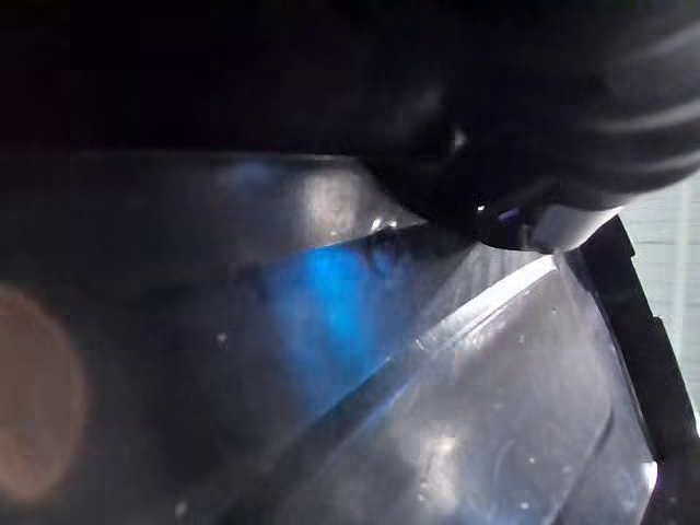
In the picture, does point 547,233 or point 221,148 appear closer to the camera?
point 221,148

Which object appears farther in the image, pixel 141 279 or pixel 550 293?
pixel 550 293

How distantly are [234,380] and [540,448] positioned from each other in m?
0.12

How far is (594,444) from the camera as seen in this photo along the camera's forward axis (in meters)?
0.15

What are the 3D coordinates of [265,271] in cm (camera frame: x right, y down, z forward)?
(-1.8, -0.2, 6.6)

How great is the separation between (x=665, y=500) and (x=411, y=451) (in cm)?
20.5

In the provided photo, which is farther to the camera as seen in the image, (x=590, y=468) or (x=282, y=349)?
(x=590, y=468)

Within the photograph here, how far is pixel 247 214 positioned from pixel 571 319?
162mm

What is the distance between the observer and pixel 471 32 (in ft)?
0.16

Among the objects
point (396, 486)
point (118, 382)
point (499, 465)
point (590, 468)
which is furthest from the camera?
point (590, 468)

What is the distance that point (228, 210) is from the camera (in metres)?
0.06

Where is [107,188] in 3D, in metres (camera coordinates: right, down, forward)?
(-0.037, -0.014, 0.050)

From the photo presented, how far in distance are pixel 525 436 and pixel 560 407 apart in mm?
33

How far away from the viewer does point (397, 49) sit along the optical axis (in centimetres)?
5.6

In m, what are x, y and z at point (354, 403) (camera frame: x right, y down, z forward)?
(-0.001, 0.027, 0.075)

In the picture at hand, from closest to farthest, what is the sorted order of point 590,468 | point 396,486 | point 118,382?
point 118,382 → point 396,486 → point 590,468

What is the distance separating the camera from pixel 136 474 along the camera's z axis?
0.05 metres

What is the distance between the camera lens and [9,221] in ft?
0.14

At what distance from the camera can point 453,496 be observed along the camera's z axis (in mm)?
86

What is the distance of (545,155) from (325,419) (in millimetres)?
69

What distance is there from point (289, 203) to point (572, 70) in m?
0.05

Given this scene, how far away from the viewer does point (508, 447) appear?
109 mm

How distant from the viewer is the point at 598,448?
151 millimetres
